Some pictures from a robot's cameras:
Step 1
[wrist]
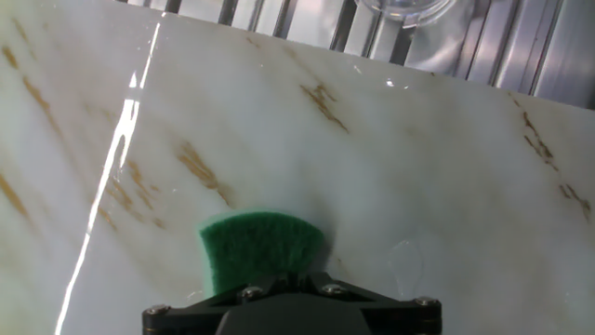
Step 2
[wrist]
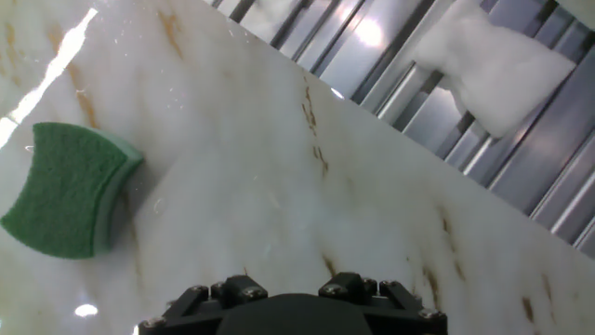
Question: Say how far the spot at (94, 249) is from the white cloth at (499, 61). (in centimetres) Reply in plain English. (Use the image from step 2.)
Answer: The spot at (94, 249) and the white cloth at (499, 61) sit about 33.5 cm from each other.

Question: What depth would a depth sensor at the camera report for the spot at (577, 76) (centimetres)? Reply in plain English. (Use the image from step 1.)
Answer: From the look of it, the spot at (577, 76) is 25.6 cm from the camera.

